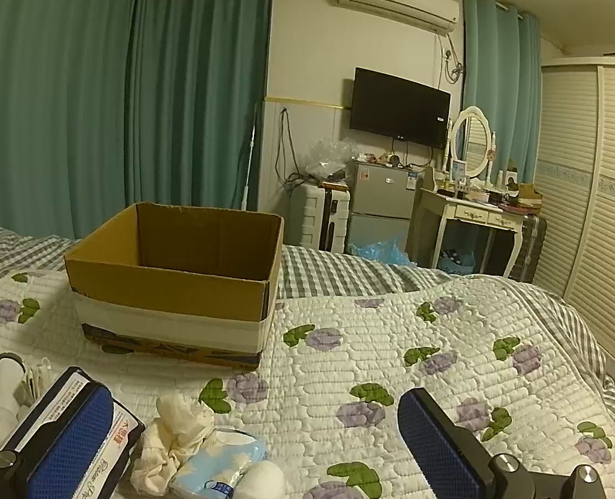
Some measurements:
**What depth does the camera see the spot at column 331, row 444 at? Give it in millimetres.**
267 millimetres

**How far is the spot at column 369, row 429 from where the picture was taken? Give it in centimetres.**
28.3 centimetres

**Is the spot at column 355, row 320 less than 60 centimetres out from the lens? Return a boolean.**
true

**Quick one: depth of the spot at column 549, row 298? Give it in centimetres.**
44.4 centimetres

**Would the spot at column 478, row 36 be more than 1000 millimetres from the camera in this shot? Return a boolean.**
true

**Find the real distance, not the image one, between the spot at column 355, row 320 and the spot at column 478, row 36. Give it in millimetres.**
2683 millimetres

